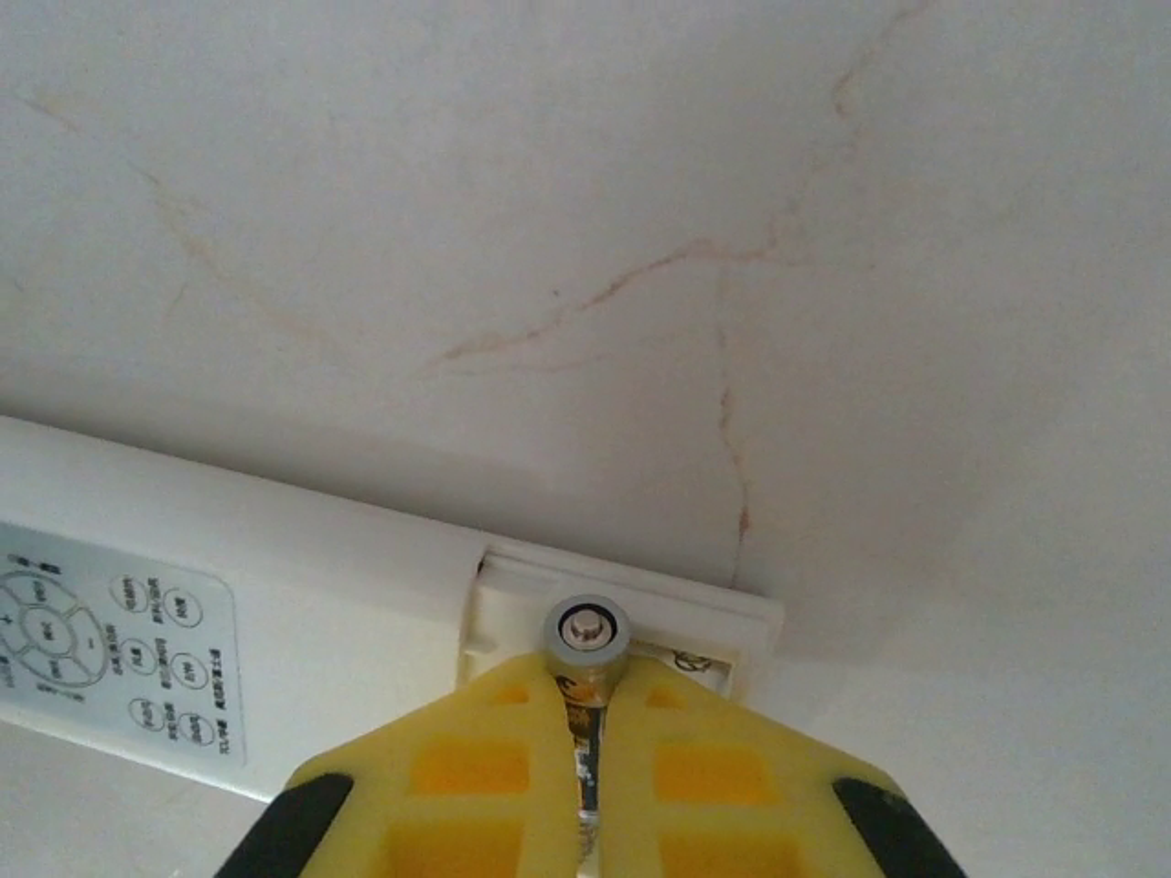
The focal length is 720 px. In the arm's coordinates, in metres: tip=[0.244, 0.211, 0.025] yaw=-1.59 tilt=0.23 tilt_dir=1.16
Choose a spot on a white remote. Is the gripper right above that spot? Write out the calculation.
White remote: pixel (277, 567)
Spot straight below the gripper: (609, 641)
Gap right in the image ≈ -0.040 m
Gap up in the image ≈ 0.016 m
Image right, in the arm's axes = (cos(yaw), sin(yaw)) = (cos(-1.59), sin(-1.59)) = (-0.019, -1.000)
Image up, in the arm's axes = (-sin(yaw), cos(yaw)) = (1.000, -0.019)
Move = gap right × image right + gap up × image up = -0.040 × (-0.019, -1.000) + 0.016 × (1.000, -0.019) = (0.017, 0.040) m
Goal = tip + move = (0.244, 0.211) + (0.017, 0.040) = (0.261, 0.251) m
Distance to move = √(0.017² + 0.040²) = 0.043 m
Lined up (within 0.02 m)? 0.043 ≥ 0.02, so no
